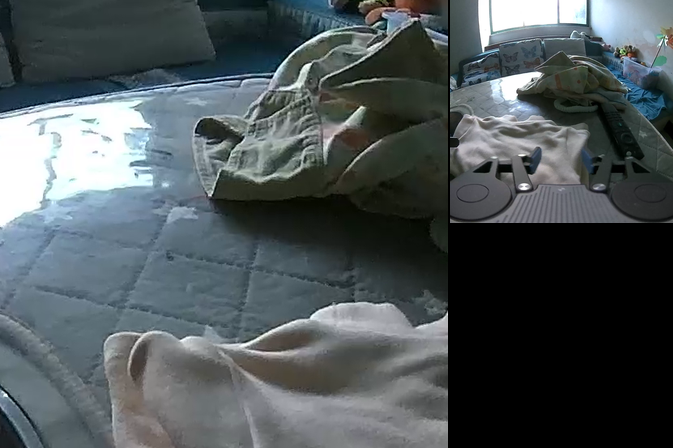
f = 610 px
(1) Is the separation between the quilted round table located at (131, 255) and the camera under 0.5 m? (Y/N)
Solution: Y
(2) Let me know whether the point at (62, 114) is farther from the camera than 0.6 m. (Y/N)
Solution: N
(3) I'd like the distance from the camera to the point at (42, 87). Report lengths in m. Number only.
Solution: 1.620
(4) Hey, which is nearer the camera, the point at (27, 176) or the point at (166, 24)?
Solution: point at (27, 176)
(5) Check whether the distance from the camera to the point at (396, 8) is below 1 m. (Y/N)
Solution: N
(6) I'd like the distance from the camera to the point at (347, 34). Report lengths in m. Number only.
Solution: 0.452
(7) From the camera, how far is the point at (36, 273) in m? Number only.
Solution: 0.302
